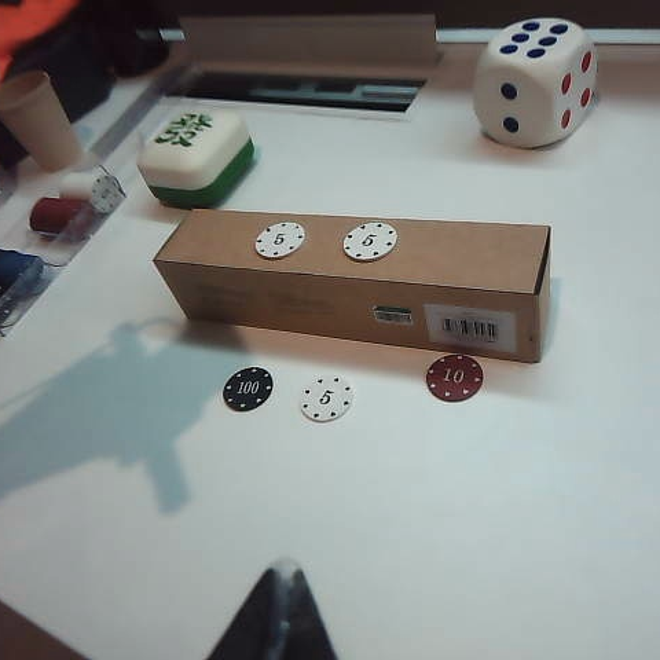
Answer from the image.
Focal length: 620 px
(1) Let me know whether the green-and-white mahjong block exceeds 2 inches in width.
Solution: Yes.
(2) is the maroon chip over 0.6 inches wide
Solution: Yes.
(3) In terms of depth, which comes first from the camera: the chip tray or the paper cup? Answer in a sentence.
Solution: Comparing the chip tray with the paper cup, the nearer to the camera is the chip tray.
(4) Between the large die and the rectangular box, which is further from where the shot was taken? Answer in a sentence.
Solution: Of the two, the rectangular box and the large die, the farther is the large die.
